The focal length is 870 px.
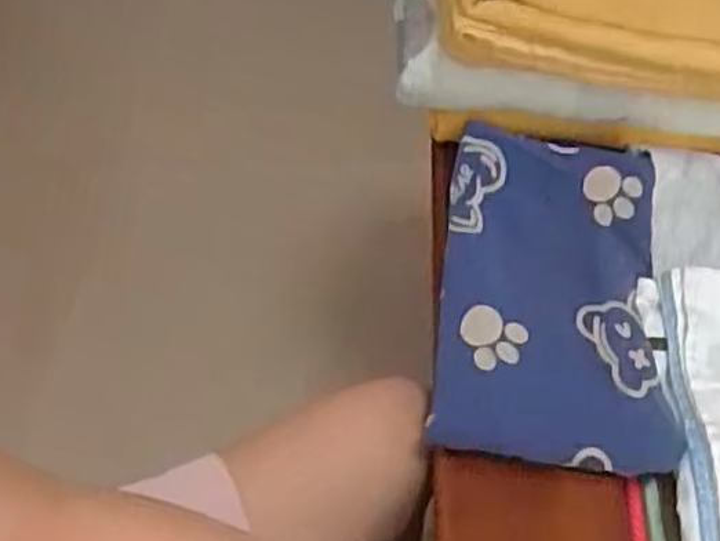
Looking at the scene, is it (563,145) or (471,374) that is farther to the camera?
(563,145)

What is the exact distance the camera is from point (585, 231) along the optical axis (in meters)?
0.63

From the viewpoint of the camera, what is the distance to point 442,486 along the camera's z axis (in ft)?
1.82

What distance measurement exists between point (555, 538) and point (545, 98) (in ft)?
1.02

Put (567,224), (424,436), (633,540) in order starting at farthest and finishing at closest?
1. (567,224)
2. (424,436)
3. (633,540)

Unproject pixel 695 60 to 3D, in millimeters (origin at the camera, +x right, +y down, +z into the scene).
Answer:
(235, -147, 592)

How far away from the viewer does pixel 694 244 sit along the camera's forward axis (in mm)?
622

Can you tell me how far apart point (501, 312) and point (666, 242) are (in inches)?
6.21

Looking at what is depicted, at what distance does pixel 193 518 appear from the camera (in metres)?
0.40

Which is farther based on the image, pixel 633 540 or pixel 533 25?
pixel 533 25

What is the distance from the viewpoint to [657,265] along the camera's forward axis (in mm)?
619

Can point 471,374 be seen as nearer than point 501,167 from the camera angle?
Yes

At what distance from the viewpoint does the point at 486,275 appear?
1.929 ft

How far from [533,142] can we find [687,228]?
135 millimetres

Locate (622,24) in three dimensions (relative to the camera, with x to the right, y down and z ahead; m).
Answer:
(0.177, -0.165, 0.573)

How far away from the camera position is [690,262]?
1.982 feet

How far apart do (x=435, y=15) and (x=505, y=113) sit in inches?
3.52

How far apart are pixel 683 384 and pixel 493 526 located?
0.519 feet

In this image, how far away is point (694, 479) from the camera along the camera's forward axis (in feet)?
1.69

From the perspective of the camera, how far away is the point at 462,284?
58.4cm

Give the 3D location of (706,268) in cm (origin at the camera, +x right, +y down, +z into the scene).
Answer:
(24.9, -0.2, 60.0)

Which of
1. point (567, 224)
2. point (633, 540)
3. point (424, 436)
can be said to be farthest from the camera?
point (567, 224)

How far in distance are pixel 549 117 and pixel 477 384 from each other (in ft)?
0.74
